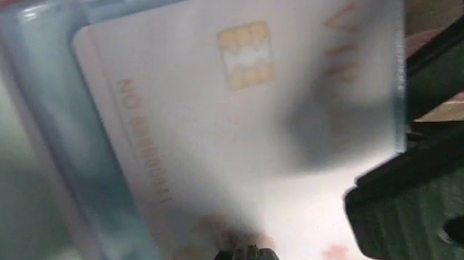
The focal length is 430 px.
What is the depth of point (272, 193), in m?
0.091
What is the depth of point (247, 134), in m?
0.083
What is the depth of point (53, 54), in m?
0.067
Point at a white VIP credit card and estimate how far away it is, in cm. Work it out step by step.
Location: (247, 98)
Edge pixels: (131, 190), (401, 121)
Span in pixels = sqrt((401 - 131)**2 + (190 - 121)**2) = 279 px
True span ~ 5.7 cm
Depth = focal length * true span / span in pixels = 430 * 5.7 / 279 = 8.8 cm
